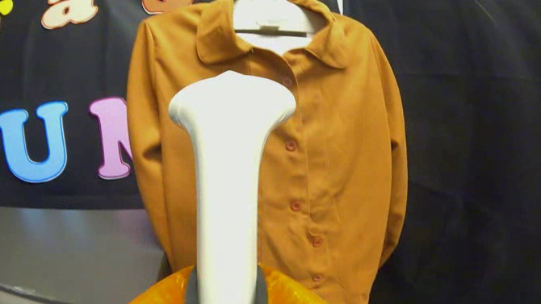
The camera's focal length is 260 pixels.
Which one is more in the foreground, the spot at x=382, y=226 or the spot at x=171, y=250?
the spot at x=171, y=250
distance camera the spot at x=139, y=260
295 millimetres
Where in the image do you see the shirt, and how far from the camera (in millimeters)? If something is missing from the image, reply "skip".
x=344, y=176, 388 millimetres
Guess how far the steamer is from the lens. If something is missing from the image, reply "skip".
125 millimetres
